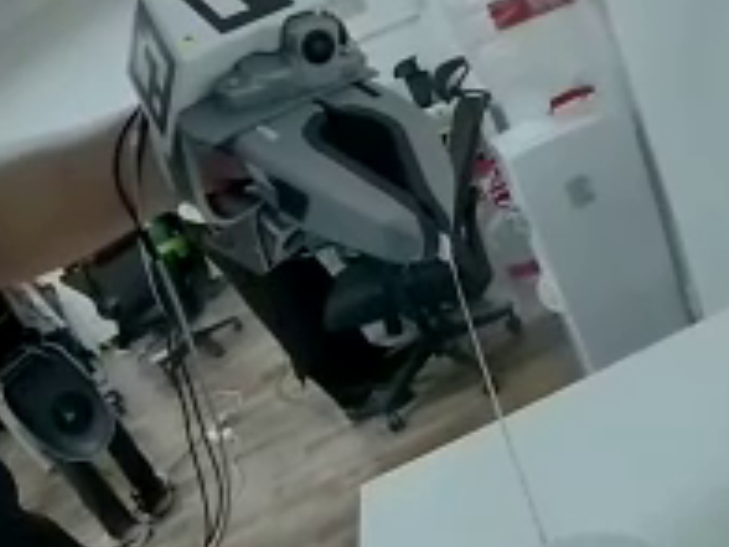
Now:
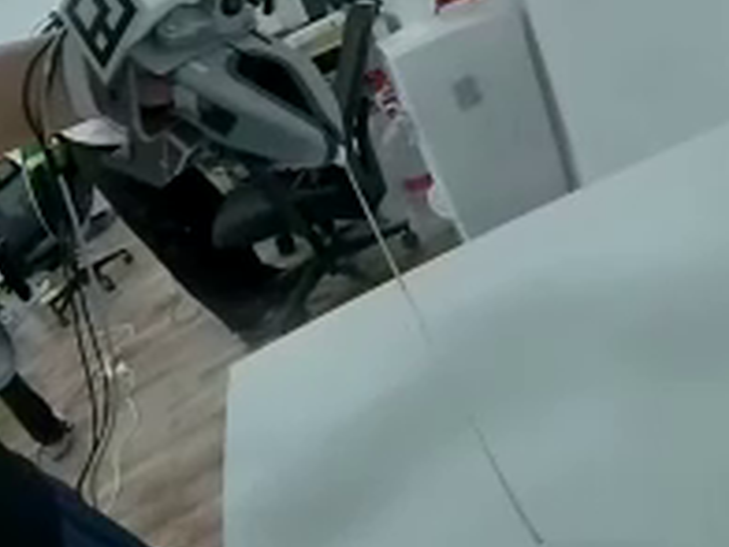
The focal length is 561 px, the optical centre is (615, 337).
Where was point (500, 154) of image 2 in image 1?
[613, 252]
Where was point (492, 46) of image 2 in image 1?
[605, 146]
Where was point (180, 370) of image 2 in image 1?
[286, 440]
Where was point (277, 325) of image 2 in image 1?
[383, 403]
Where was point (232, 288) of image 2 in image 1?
[344, 371]
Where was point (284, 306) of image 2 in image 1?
[390, 385]
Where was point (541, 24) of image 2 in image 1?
[653, 125]
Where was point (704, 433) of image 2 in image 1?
out of view
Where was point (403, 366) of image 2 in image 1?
[548, 506]
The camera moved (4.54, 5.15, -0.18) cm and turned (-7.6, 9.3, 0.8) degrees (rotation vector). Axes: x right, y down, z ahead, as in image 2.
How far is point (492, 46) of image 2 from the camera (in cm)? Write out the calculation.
In image 1: (605, 146)
Lens distortion: too large to triangulate
Estimated depth ≈ 110.5 cm
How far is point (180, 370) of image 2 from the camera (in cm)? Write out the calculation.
In image 1: (286, 440)
Lens distortion: too large to triangulate
Estimated depth ≈ 204.3 cm
